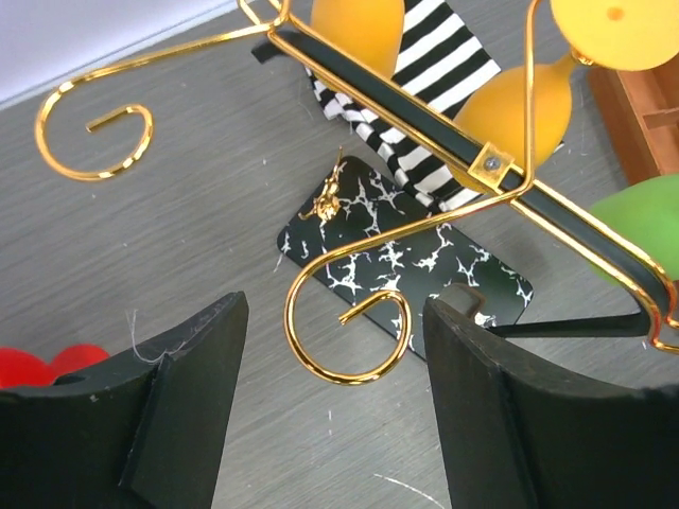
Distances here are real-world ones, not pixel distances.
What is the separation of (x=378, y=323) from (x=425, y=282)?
6.9 centimetres

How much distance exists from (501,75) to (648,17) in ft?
0.320

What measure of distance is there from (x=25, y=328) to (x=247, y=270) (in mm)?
248

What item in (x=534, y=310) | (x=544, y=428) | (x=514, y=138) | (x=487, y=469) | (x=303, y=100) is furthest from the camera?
(x=303, y=100)

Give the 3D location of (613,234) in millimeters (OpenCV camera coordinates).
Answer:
(128, -10, 192)

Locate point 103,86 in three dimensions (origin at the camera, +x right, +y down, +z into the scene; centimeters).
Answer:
(-29.2, -21.0, 50.9)

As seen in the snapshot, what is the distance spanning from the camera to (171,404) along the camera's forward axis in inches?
3.25

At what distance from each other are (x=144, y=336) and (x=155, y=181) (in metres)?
0.179

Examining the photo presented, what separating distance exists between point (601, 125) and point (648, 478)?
58.5 centimetres

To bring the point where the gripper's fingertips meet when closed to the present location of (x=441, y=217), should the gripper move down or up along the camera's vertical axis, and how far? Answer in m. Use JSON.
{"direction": "up", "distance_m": 0.035}

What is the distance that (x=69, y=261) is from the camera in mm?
465

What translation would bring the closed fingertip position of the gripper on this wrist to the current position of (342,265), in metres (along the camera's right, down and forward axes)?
(0.005, -0.007, 0.303)

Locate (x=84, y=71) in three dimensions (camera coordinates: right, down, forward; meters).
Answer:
(-0.319, -0.231, 0.514)

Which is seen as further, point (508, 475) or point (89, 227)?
point (89, 227)

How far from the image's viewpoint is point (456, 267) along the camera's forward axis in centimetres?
45.5

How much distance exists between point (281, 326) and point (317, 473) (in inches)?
6.17

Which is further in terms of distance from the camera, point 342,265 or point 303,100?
point 303,100

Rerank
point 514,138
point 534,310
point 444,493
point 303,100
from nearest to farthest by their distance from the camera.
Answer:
point 514,138 → point 444,493 → point 534,310 → point 303,100

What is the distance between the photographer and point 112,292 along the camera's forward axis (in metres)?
0.459

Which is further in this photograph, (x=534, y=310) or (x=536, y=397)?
(x=534, y=310)

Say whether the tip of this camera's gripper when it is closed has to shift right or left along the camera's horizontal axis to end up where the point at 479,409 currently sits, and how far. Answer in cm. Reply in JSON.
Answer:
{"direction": "right", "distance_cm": 3.2}

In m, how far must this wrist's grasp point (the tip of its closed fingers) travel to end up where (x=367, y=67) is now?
0.129

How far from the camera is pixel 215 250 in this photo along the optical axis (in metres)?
0.472

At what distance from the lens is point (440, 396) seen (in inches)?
4.76

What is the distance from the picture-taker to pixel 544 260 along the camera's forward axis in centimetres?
47.9

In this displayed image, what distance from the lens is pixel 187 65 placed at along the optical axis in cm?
51.8

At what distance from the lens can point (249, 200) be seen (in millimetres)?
484
